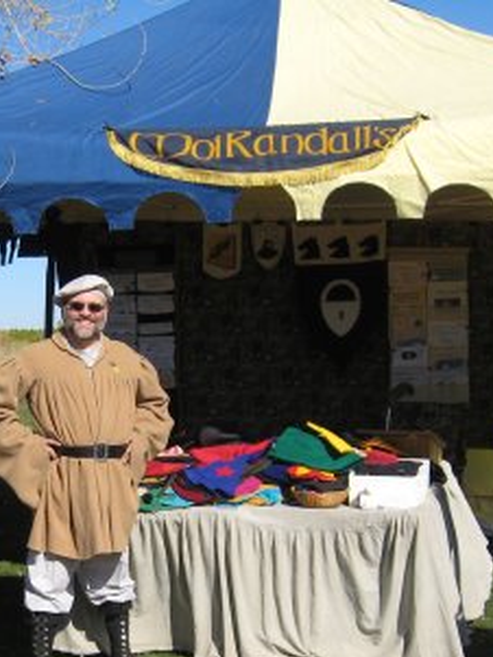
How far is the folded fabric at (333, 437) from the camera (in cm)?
563.7
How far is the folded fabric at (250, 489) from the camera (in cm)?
532.0
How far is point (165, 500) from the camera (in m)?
5.41
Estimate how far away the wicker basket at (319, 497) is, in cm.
520.7
